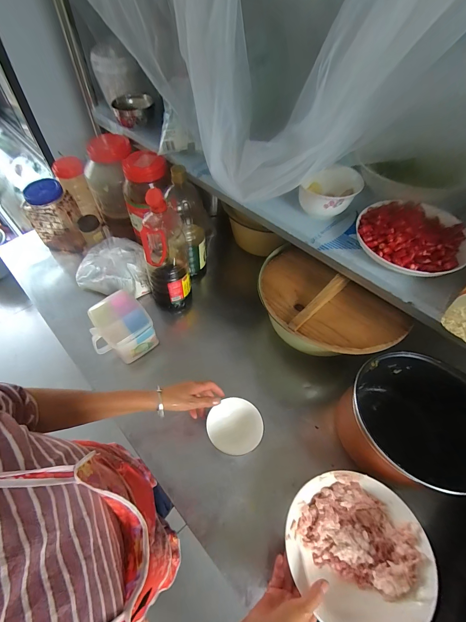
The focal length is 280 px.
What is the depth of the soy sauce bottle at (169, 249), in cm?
66.2
